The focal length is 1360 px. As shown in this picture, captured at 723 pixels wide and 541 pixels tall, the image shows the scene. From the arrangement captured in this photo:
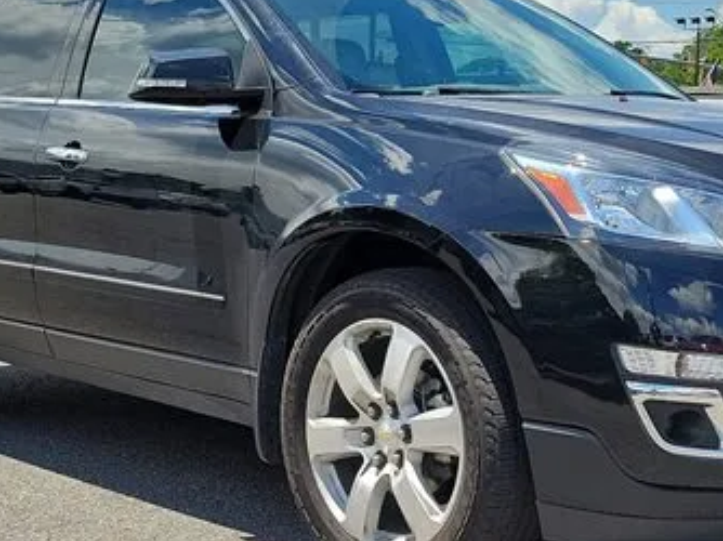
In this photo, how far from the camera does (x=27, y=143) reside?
4743 millimetres

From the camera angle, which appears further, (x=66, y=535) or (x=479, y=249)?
(x=66, y=535)

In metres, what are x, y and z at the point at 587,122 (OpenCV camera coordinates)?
(0.59, -0.39, 3.54)

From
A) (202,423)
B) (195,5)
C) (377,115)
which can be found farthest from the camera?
(202,423)

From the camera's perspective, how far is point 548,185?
3.25 metres

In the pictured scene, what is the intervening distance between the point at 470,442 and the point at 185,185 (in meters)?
1.33

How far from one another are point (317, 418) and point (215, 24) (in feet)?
4.48

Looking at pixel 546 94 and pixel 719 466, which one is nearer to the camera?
pixel 719 466

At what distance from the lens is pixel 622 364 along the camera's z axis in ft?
10.1

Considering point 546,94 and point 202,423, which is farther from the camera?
point 202,423

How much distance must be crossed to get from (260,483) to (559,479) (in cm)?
173

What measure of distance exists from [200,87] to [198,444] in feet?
6.05

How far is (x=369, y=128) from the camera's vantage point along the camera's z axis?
369 cm

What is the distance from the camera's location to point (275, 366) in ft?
12.8

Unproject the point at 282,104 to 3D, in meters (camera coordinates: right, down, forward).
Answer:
(-0.23, -0.48, 3.94)

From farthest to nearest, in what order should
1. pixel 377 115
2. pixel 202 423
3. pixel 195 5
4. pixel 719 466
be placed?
pixel 202 423 → pixel 195 5 → pixel 377 115 → pixel 719 466

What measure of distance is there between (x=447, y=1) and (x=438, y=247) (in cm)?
158

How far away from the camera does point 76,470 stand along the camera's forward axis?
4.91 m

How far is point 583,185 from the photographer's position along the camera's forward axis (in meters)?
3.22

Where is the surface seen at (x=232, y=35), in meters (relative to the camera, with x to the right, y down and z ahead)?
(-0.40, -0.73, 4.22)

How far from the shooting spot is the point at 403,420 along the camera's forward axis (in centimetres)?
348

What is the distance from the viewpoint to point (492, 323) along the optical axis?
3293mm

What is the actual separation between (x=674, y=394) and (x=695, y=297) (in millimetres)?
228
